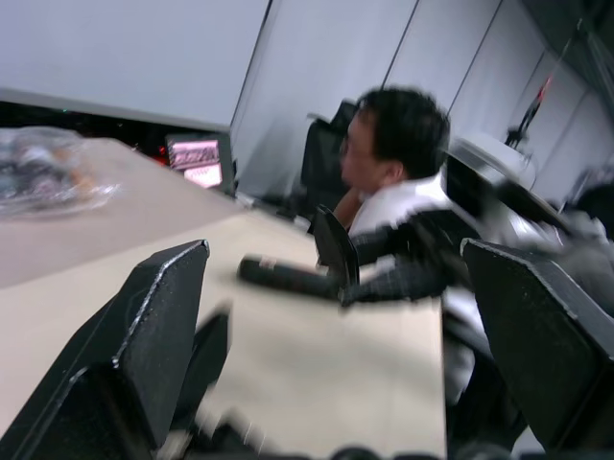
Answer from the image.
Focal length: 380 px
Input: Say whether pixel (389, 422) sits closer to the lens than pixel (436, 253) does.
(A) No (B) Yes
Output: (A)
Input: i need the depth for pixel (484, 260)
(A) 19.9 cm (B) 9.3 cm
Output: (B)
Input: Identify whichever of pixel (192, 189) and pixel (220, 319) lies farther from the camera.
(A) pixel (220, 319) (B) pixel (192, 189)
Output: (B)
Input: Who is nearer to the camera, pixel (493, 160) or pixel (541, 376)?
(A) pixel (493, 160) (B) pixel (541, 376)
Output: (B)
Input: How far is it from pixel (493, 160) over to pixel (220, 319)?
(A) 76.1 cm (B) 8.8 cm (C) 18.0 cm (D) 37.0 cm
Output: (C)
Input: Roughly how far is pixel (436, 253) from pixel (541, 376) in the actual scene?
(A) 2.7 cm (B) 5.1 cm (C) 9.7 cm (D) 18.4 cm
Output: (D)
